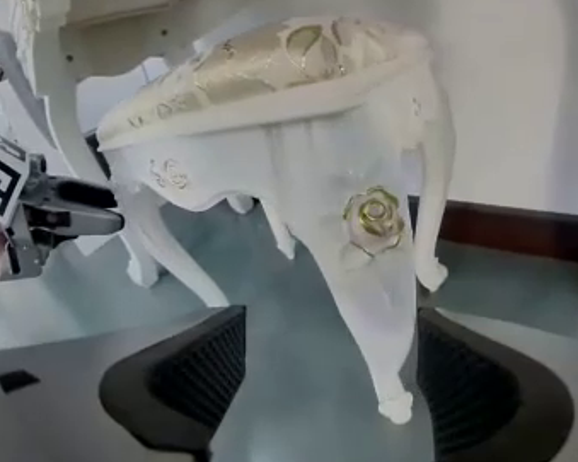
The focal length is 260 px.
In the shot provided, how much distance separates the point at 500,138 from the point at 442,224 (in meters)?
0.20

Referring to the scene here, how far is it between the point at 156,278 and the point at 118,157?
1.707 feet

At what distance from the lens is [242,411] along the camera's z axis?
0.40 meters

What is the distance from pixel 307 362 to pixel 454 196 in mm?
395

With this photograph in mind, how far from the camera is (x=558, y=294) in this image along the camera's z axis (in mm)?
290

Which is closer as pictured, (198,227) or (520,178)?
(520,178)

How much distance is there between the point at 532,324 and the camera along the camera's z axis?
28.6cm

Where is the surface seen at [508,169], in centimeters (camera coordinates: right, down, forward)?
(35.5, -8.7, 31.9)

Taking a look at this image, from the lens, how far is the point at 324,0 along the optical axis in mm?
331

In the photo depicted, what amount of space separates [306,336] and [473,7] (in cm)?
59.1

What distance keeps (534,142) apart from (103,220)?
0.60 m

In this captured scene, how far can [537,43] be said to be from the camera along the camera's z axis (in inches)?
7.33

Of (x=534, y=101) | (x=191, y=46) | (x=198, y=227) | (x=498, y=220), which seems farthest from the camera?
(x=198, y=227)

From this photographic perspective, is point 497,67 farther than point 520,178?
No

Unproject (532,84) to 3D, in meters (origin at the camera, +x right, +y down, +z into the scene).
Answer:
(0.336, -0.192, 0.223)

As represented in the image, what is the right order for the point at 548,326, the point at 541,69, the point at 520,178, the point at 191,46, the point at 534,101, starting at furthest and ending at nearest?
the point at 191,46
the point at 520,178
the point at 548,326
the point at 534,101
the point at 541,69

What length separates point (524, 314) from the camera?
0.30 metres

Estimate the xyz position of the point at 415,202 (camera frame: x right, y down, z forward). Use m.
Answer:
(0.254, -0.053, 0.479)

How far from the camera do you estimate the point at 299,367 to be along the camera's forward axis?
1.401 ft

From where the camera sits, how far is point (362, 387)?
0.36m

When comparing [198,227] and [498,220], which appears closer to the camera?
[498,220]

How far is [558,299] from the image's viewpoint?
286 millimetres

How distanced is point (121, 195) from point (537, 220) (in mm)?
638
